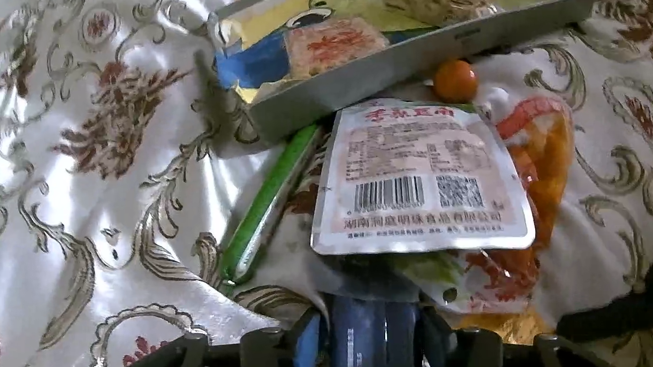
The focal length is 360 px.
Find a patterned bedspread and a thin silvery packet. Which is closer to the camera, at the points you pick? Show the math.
Patterned bedspread: pixel (122, 161), depth ≈ 23.6 cm
Thin silvery packet: pixel (414, 176), depth ≈ 16.6 cm
Compare the depths: 16.6 < 23.6
Closer: thin silvery packet
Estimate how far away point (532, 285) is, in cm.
16.3
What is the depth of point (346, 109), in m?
0.238
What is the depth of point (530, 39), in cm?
25.5
